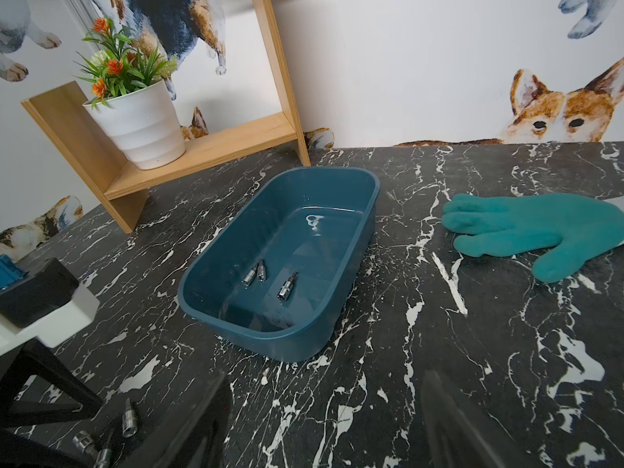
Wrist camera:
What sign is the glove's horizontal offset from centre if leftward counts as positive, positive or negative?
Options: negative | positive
negative

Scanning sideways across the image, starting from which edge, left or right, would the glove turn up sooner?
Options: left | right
right

